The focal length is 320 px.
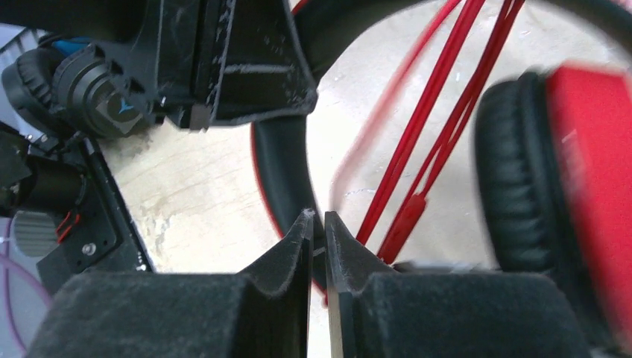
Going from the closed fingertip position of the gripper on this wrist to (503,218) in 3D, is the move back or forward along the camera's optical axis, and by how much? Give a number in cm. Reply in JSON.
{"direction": "back", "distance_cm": 6.2}

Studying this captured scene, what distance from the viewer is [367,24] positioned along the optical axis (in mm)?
147

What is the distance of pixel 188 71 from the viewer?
0.098 metres

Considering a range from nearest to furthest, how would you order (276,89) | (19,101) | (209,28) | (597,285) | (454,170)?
1. (597,285)
2. (209,28)
3. (276,89)
4. (454,170)
5. (19,101)

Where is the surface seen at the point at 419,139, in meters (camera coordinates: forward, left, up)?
(0.313, -0.095, 0.044)

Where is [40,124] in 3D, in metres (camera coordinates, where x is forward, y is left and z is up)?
(0.347, 0.305, 0.065)

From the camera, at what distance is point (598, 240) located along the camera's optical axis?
78 millimetres

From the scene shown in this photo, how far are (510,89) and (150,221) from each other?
1.257 ft

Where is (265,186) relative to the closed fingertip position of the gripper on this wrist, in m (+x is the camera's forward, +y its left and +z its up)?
(0.024, 0.029, 0.014)

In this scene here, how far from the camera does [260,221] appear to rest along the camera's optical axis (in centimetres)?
33.8

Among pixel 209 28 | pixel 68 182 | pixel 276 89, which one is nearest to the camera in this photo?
pixel 209 28

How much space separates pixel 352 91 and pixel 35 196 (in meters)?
0.355

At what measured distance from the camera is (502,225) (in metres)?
0.088

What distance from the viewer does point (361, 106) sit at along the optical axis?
0.336 m

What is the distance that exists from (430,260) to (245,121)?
0.219m

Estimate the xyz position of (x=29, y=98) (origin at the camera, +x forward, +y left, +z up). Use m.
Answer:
(0.326, 0.299, 0.087)

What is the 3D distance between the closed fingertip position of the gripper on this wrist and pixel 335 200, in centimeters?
17.4

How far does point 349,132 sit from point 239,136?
0.411ft

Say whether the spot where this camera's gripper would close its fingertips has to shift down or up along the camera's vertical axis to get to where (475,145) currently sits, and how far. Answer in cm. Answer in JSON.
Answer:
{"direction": "up", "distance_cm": 2.7}

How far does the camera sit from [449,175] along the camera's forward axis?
11.82 inches

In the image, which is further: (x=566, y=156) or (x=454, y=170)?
(x=454, y=170)

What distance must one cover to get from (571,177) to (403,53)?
289 millimetres

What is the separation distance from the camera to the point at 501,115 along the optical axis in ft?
0.305

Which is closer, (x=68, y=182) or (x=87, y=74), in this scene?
(x=87, y=74)

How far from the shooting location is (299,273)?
8.8cm

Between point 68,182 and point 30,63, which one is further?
point 68,182

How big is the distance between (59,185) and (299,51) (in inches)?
14.10
